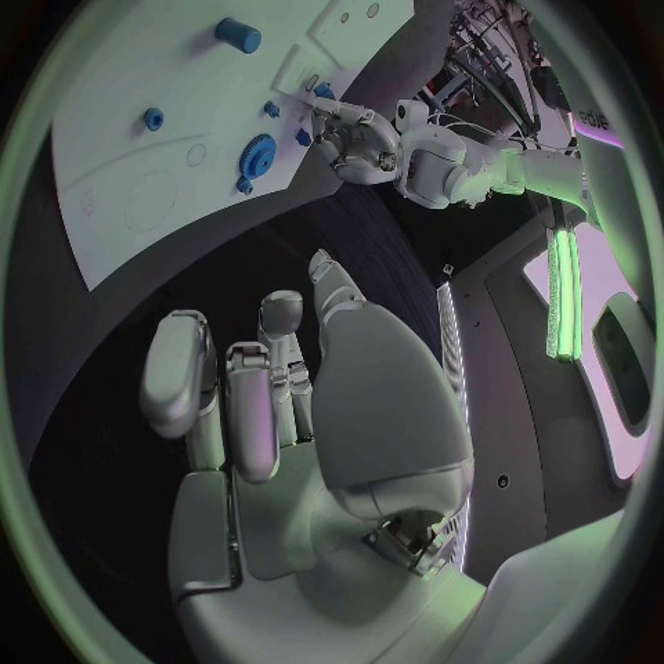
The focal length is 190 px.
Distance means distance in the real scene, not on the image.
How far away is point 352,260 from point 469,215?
7.252ft

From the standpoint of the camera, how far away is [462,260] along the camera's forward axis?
7.514 feet

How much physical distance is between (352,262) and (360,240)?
330mm

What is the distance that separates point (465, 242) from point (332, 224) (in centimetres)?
227.2

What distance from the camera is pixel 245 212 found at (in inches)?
12.51

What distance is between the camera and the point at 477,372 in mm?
1342

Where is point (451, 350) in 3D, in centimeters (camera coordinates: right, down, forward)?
(132.4, 15.9, 171.0)

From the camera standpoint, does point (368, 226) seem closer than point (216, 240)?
No

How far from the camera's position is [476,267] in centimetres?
213.2

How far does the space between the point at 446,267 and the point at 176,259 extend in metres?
3.09

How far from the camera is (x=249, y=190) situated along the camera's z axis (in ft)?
0.78

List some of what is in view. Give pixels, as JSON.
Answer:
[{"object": "board", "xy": [154, 194]}, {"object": "blue cylinder", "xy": [237, 33]}]

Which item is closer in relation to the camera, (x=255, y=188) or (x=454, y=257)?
(x=255, y=188)

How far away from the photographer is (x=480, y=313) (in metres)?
1.68

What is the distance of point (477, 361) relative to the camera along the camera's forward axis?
55.11 inches

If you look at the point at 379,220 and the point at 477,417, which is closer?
the point at 477,417

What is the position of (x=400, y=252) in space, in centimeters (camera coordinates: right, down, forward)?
(87.2, -75.1, 202.3)

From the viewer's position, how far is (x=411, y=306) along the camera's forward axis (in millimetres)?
1623
